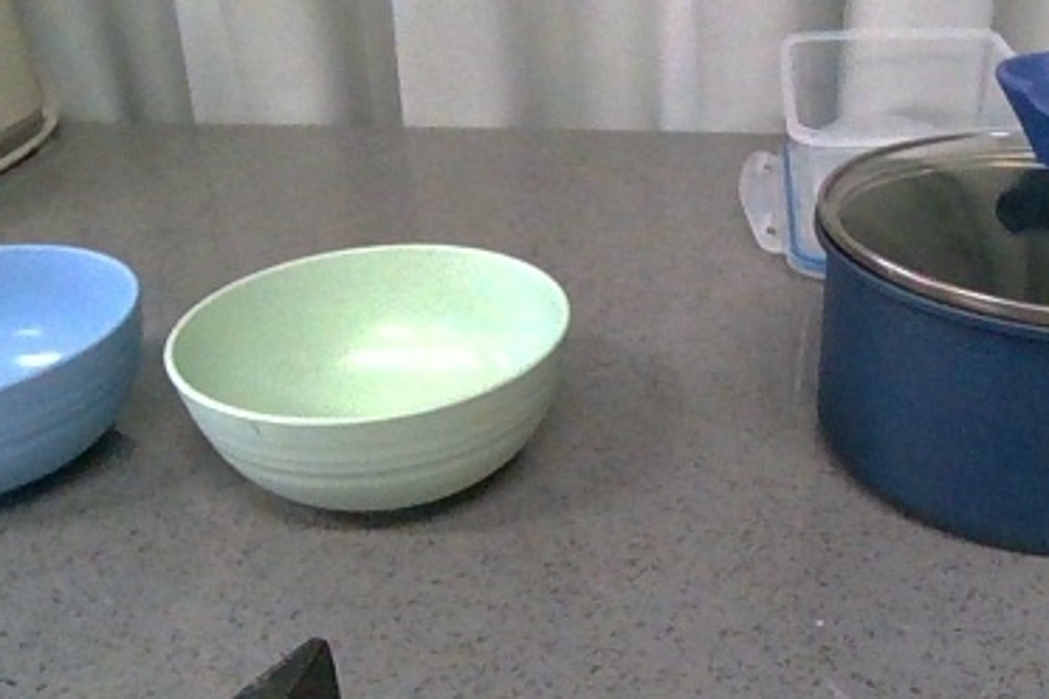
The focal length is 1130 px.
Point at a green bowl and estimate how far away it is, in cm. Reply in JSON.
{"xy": [376, 376], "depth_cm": 43.8}
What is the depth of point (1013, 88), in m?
0.36
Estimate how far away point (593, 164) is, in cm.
71.2
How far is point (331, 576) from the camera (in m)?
0.36
